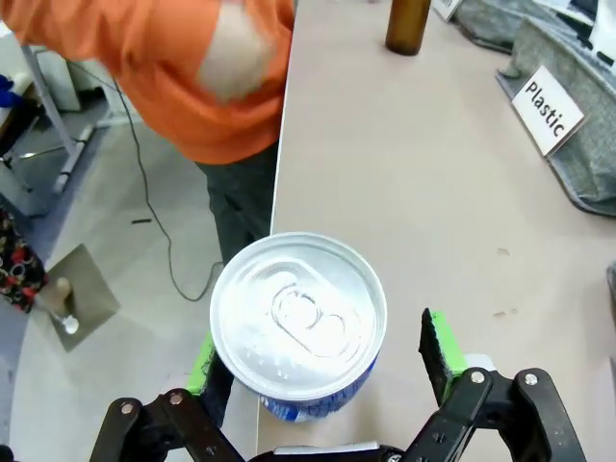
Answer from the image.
Is point [274, 296] at a shallower depth than point [32, 200]? Answer: Yes.
Tell me the distance from the viewpoint to point [482, 236]. I need it in m. No need to be exact. Number only. Answer: 0.27
Point [594, 270] further away than point [138, 269]? Answer: No.
Tell which is farther away: point [75, 326] or point [524, 198]. Answer: point [75, 326]
